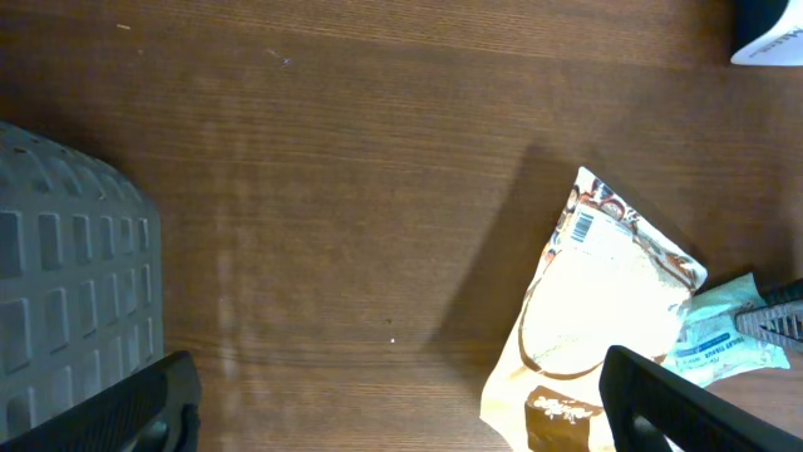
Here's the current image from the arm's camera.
Give the along-axis distance from the fingertip plane to the barcode label at (586, 219). Reply in plain English. Answer: Along the tool axis, the barcode label at (586, 219) sits beyond the tool tip by 21.8cm.
Pick whichever of the grey slatted basket at (79, 220) and the snack bag at (617, 280) is closer to the fingertips. Reply in plain English. Answer: For the grey slatted basket at (79, 220) versus the snack bag at (617, 280), the item nearer the tool tip is the grey slatted basket.
gripper to the barcode label at (586, 219): go left or go right? Reply in plain English. Answer: Relative to my fingers, the barcode label at (586, 219) is on my right.
